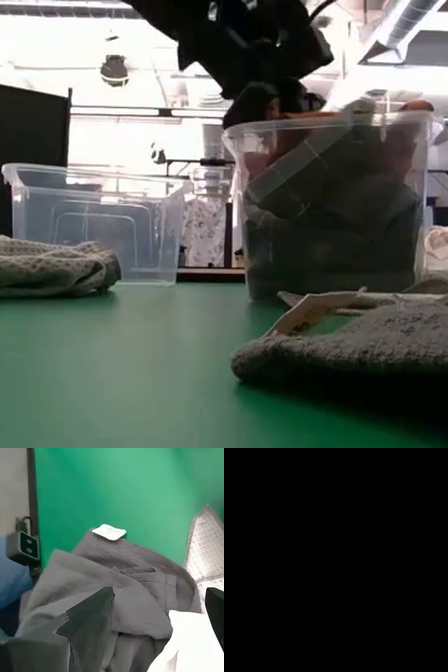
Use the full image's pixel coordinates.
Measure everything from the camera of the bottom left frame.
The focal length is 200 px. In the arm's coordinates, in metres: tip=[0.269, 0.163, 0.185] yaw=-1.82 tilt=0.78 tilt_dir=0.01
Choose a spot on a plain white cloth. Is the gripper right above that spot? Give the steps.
Plain white cloth: pixel (185, 641)
Going straight down, the gripper lands at: (181, 620)
Offset right in the image ≈ 0.004 m
Offset up in the image ≈ -0.023 m
Image right, in the arm's axes = (cos(yaw), sin(yaw)) = (cos(-1.82), sin(-1.82)) = (-0.247, -0.969)
Image up, in the arm's axes = (-sin(yaw), cos(yaw)) = (0.969, -0.247)
Move = offset right × image right + offset up × image up = 0.004 × (-0.247, -0.969) + (-0.023) × (0.969, -0.247) = (-0.023, 0.002) m
Goal = tip + move = (0.269, 0.163) + (-0.023, 0.002) = (0.246, 0.165) m
Distance to move = √((-0.023)² + 0.002²) = 0.023 m
Lined up (within 0.02 m)? 0.023 ≥ 0.02, so no
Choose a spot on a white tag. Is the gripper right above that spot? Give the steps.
White tag: pixel (109, 532)
Going straight down, the gripper lands at: (181, 620)
Offset right in the image ≈ -0.114 m
Offset up in the image ≈ 0.151 m
Image right, in the arm's axes = (cos(yaw), sin(yaw)) = (cos(-1.82), sin(-1.82)) = (-0.247, -0.969)
Image up, in the arm's axes = (-sin(yaw), cos(yaw)) = (0.969, -0.247)
Move = offset right × image right + offset up × image up = -0.114 × (-0.247, -0.969) + 0.151 × (0.969, -0.247) = (0.174, 0.073) m
Goal = tip + move = (0.269, 0.163) + (0.174, 0.073) = (0.443, 0.236) m
Distance to move = √(0.174² + 0.073²) = 0.189 m
Lined up (within 0.02 m)? 0.189 ≥ 0.02, so no
